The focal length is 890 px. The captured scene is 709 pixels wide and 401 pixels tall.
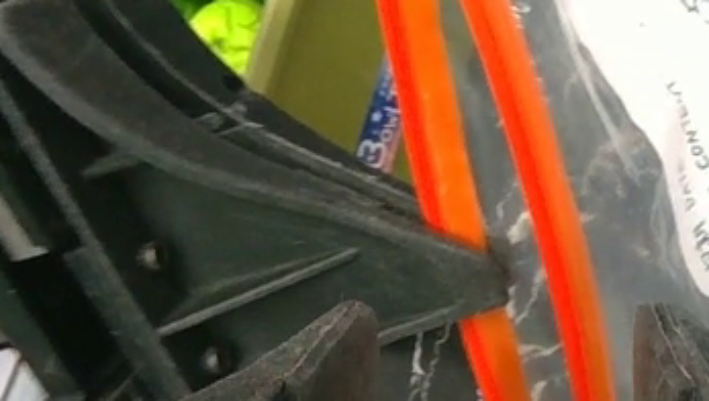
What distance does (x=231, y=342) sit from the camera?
225 millimetres

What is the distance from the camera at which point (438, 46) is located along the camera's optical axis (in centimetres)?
19.1

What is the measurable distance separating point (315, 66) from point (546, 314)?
0.720 feet

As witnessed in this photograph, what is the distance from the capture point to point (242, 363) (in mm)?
227

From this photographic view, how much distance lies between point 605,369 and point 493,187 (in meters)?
0.048

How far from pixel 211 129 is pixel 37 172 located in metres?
0.037

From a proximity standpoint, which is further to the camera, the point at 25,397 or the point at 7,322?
the point at 25,397

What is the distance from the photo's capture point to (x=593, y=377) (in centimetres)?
19.2

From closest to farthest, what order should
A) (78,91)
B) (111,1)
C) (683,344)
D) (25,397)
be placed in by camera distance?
(683,344) → (78,91) → (111,1) → (25,397)

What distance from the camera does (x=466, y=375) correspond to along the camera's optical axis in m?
0.480

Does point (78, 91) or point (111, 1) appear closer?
point (78, 91)

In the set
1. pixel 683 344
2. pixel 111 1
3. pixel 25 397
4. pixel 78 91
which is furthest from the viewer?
pixel 25 397

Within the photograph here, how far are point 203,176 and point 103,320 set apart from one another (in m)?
0.043

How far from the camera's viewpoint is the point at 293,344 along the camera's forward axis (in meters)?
0.132

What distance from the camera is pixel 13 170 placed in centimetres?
20.0

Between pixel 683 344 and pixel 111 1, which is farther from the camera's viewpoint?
pixel 111 1

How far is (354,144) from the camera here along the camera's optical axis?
0.431 metres

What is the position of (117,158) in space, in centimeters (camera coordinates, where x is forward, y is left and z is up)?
(20.7, 4.9, 0.9)

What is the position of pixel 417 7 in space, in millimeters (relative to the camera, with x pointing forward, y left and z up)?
(188, -14, 40)

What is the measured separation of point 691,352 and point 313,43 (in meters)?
0.304

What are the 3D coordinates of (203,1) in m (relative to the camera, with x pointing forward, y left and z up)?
(0.600, 0.092, 0.127)

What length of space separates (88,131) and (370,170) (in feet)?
0.201

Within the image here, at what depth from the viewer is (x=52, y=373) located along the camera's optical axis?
21.5 cm
